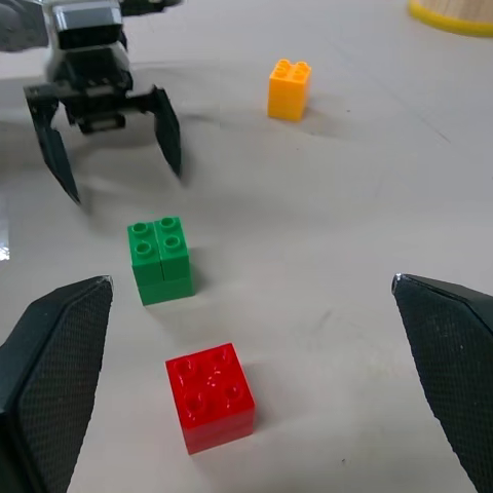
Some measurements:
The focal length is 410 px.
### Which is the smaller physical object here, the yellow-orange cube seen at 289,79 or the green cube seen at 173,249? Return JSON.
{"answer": "green cube"}

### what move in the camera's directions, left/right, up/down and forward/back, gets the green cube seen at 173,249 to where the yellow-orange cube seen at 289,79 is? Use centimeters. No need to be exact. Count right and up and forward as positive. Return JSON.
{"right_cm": 8, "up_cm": 14, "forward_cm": 12}

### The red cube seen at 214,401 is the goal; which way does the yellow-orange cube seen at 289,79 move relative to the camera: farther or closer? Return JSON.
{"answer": "closer"}

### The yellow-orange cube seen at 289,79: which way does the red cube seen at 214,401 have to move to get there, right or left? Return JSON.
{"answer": "right"}

